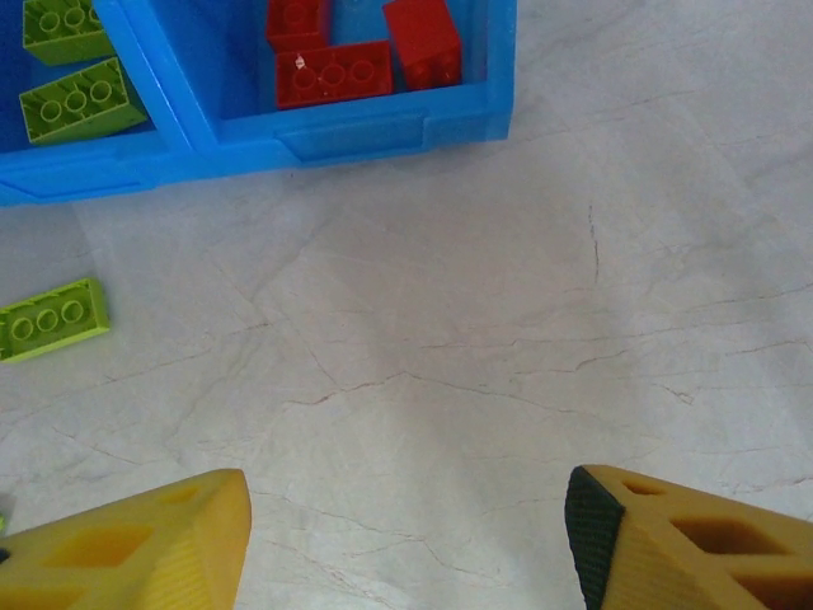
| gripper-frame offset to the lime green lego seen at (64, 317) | Left 0.195 metres, down 0.058 metres, forward 0.183 metres. |
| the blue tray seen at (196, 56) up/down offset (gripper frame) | Up 0.075 metres. |
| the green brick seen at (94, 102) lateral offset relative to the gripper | Left 0.185 metres. |
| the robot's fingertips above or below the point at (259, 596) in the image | Above. |
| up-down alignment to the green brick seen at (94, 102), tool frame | Up 0.052 metres. |
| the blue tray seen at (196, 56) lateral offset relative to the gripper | Left 0.097 metres. |
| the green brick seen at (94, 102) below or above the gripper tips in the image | Above. |
